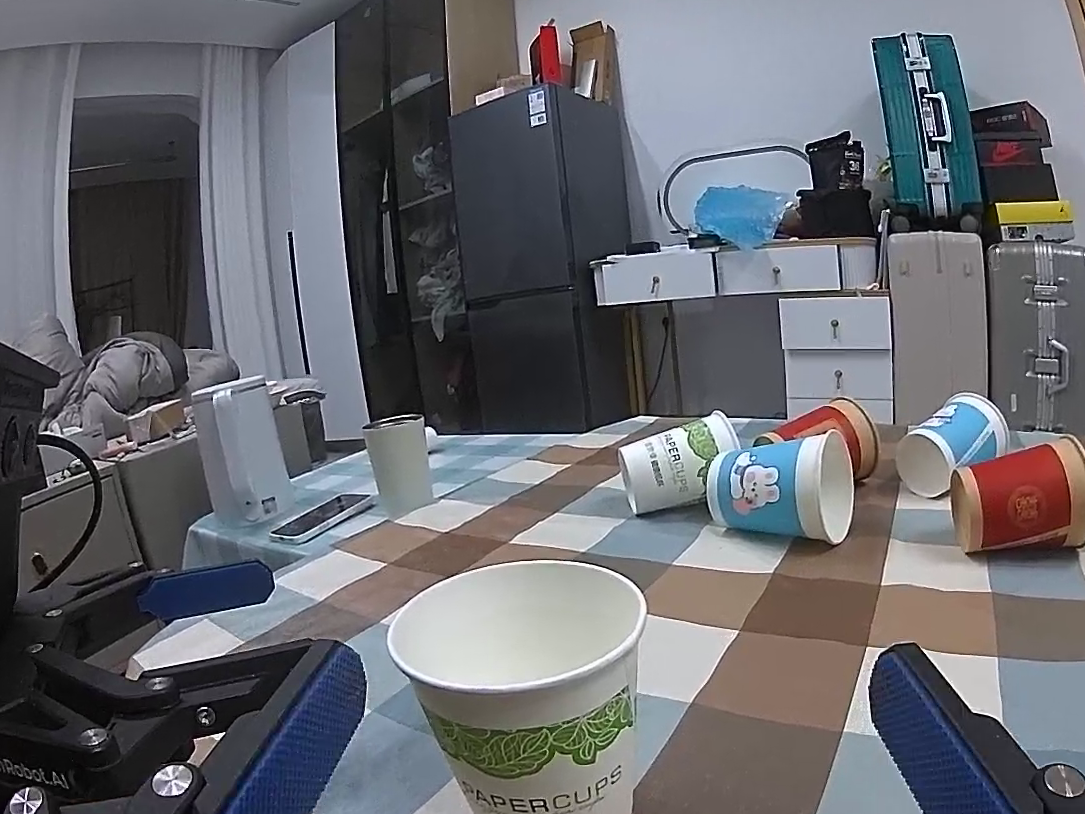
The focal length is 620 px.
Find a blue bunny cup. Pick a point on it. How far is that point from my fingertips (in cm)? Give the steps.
Where the fingertips would meet: pixel (620, 649), depth ≈ 12.9 cm
Blue bunny cup: pixel (791, 490), depth ≈ 36.9 cm
Ahead = object depth - fingertip depth = 36.9 - 12.9 = 24.0 cm
Right of the fingertips ≈ 10.7 cm
Down from the fingertips ≈ -3.0 cm
Distance = sqrt(ahead^2 + right^2 + down^2) = sqrt(24.0^2 + 10.7^2 + (-3.0)^2) = 26.4 cm
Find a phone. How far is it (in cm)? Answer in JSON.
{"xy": [347, 504], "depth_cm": 87.3}
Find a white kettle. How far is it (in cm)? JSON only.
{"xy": [247, 477], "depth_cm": 82.6}
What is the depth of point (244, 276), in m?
2.767
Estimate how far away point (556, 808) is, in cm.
15.6
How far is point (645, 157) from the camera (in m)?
2.343
